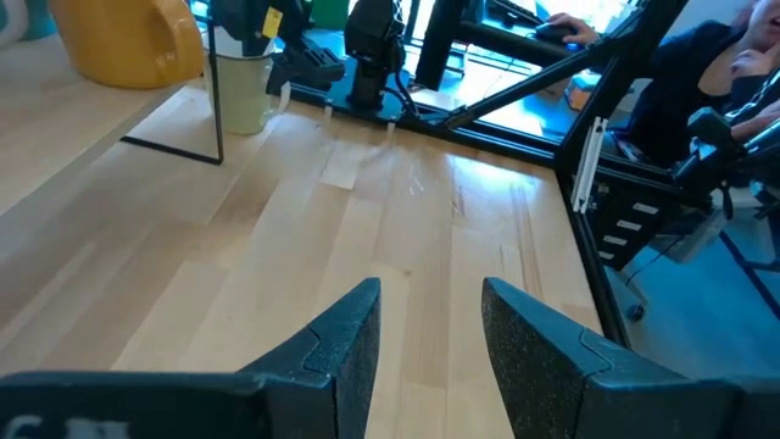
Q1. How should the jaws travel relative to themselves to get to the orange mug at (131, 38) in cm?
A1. left 22.4, up 8.8, forward 25.1

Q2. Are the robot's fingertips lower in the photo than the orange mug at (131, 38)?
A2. yes

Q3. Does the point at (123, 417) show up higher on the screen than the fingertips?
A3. no

